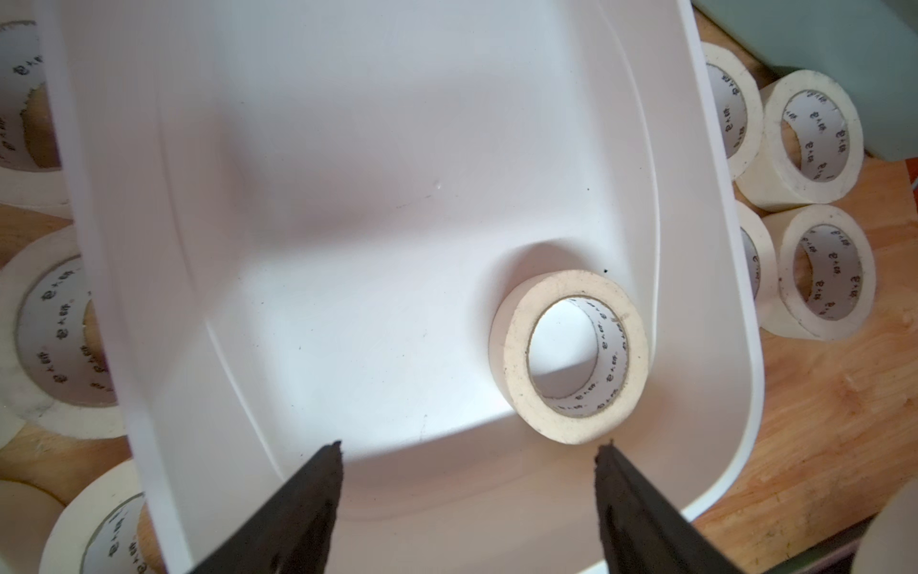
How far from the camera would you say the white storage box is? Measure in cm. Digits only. 23
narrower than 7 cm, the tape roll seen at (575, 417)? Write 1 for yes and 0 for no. 0
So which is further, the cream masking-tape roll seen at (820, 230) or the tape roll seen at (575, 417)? cream masking-tape roll
